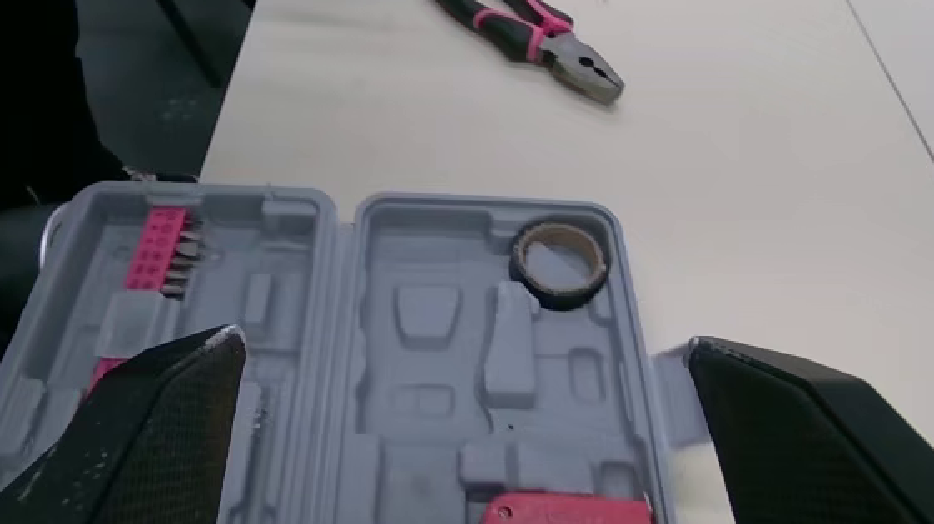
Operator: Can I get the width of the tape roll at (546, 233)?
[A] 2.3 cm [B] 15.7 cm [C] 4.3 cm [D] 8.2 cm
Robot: [C] 4.3 cm
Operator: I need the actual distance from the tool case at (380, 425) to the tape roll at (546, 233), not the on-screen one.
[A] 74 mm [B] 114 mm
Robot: [B] 114 mm
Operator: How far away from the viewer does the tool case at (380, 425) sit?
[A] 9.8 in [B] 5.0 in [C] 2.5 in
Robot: [A] 9.8 in
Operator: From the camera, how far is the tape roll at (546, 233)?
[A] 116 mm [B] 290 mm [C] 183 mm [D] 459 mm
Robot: [B] 290 mm
